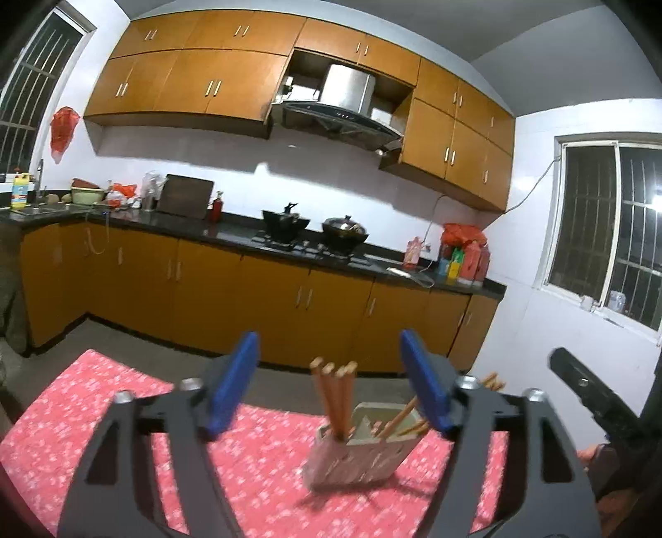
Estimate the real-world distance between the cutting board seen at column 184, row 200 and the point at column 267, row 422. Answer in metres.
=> 1.74 metres
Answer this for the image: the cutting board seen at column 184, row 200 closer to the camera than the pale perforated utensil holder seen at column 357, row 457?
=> Nope
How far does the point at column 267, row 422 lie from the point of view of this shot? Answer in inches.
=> 15 inches
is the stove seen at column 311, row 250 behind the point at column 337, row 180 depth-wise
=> Nope
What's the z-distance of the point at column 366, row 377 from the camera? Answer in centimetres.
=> 167 centimetres
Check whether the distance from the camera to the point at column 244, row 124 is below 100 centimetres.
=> Nope
